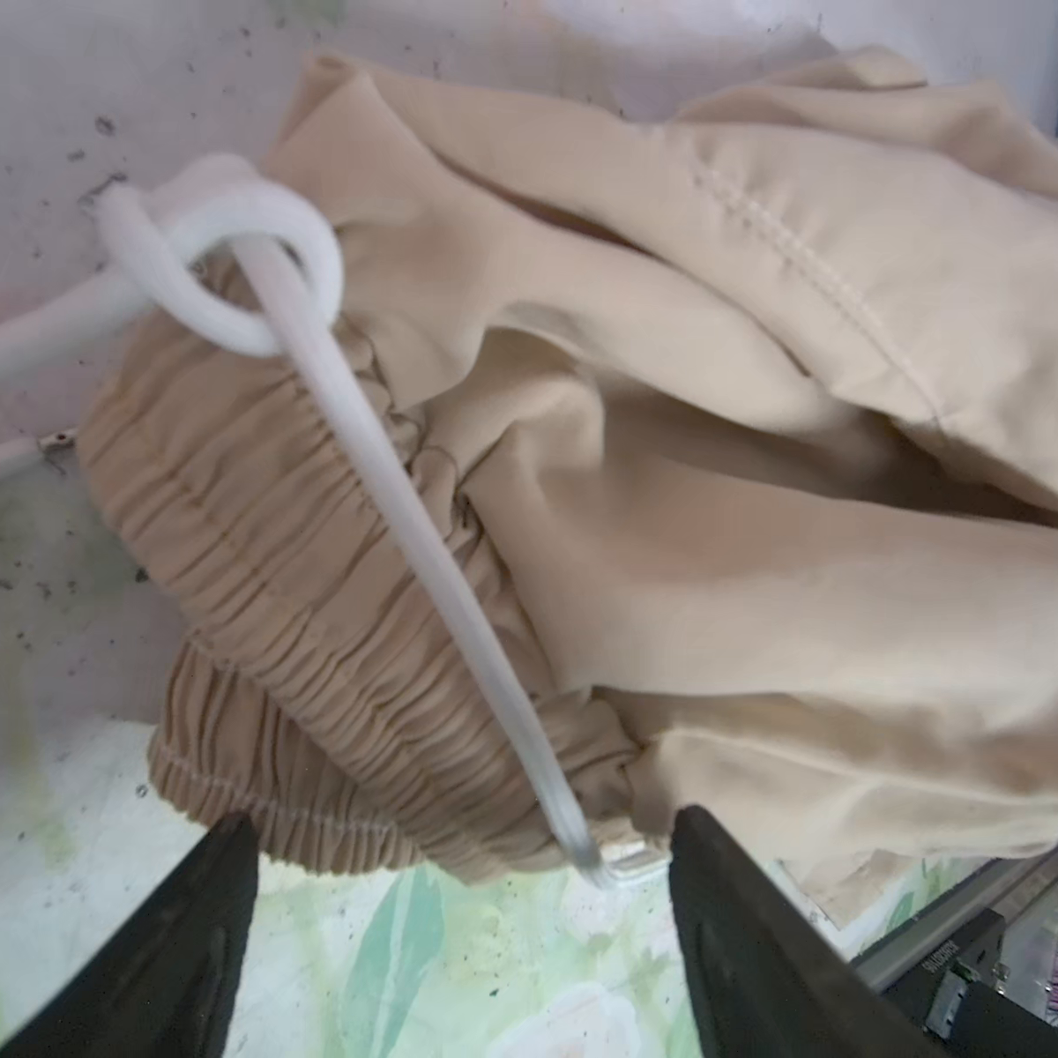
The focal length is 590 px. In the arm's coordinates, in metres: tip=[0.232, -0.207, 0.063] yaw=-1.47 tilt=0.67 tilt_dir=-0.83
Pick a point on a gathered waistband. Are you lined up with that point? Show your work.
Gathered waistband: at (302, 631)
Going straight down, the gripper lands at: (463, 854)
Error right in the image ≈ -0.024 m
Error up in the image ≈ 0.037 m
Image right, in the arm's axes = (cos(yaw), sin(yaw)) = (cos(-1.47), sin(-1.47)) = (0.101, -0.995)
Image up, in the arm's axes = (-sin(yaw), cos(yaw)) = (0.995, 0.101)
Move = error right · image right + error up · image up = -0.024 · (0.101, -0.995) + 0.037 · (0.995, 0.101) = (0.034, 0.028) m
Target = tip + move = (0.232, -0.207) + (0.034, 0.028) = (0.266, -0.179) m
Distance to move = √(0.034² + 0.028²) = 0.044 m
Lined up (within 0.02 m)? 0.044 ≥ 0.02, so no
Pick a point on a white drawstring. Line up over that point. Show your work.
White drawstring: at (374, 465)
Going straight down, the gripper lands at: (463, 854)
Error right in the image ≈ -0.021 m
Error up in the image ≈ 0.057 m
Image right, in the arm's axes = (cos(yaw), sin(yaw)) = (cos(-1.47), sin(-1.47)) = (0.101, -0.995)
Image up, in the arm's axes = (-sin(yaw), cos(yaw)) = (0.995, 0.101)
Move = error right · image right + error up · image up = -0.021 · (0.101, -0.995) + 0.057 · (0.995, 0.101) = (0.055, 0.027) m
Target = tip + move = (0.232, -0.207) + (0.055, 0.027) = (0.287, -0.180) m
Distance to move = √(0.055² + 0.027²) = 0.061 m
Lined up before the move (within 0.02 m)? 0.061 ≥ 0.02, so no
